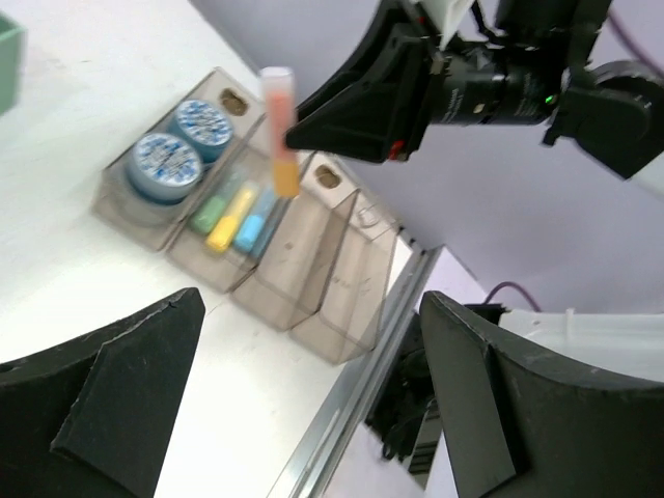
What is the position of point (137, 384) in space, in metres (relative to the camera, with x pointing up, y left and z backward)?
(-0.033, 0.047, -0.102)

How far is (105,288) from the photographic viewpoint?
0.362 m

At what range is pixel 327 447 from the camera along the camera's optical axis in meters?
0.424

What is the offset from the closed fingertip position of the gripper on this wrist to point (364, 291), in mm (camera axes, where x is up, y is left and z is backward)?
(-34, -59, -395)

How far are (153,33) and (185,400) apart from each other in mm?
484

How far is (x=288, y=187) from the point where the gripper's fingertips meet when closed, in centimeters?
19.9

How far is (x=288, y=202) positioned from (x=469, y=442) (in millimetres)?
473

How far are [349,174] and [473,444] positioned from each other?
50.9 cm

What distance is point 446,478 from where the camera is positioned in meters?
0.499

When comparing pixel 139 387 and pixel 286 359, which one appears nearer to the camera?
pixel 139 387

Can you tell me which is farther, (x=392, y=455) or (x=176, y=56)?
(x=176, y=56)

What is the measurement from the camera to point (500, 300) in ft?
2.486

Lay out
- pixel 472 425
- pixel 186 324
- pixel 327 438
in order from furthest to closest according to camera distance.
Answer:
pixel 327 438, pixel 186 324, pixel 472 425

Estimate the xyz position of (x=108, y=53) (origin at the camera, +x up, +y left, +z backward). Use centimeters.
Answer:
(24.1, 26.1, -48.7)

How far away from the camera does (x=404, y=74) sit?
263mm

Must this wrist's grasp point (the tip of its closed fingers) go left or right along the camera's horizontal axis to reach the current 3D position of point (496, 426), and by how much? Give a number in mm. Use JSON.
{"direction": "right", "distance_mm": 41}

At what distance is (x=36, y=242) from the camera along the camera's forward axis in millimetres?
344

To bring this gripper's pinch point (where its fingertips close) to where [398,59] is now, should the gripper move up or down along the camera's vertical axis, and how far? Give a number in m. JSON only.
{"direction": "up", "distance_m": 0.140}

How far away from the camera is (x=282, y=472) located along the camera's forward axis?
15.02 inches

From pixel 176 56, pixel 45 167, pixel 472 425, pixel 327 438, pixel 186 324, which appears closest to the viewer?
pixel 472 425

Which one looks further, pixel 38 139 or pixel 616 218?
pixel 616 218

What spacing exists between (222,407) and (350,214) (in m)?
0.310

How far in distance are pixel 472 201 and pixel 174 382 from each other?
0.644m

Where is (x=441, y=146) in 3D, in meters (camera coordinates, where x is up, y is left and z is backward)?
(0.172, -0.190, -0.659)

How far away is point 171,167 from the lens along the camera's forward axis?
0.377 metres

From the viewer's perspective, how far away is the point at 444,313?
12.0 cm

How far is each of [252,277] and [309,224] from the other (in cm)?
18.1
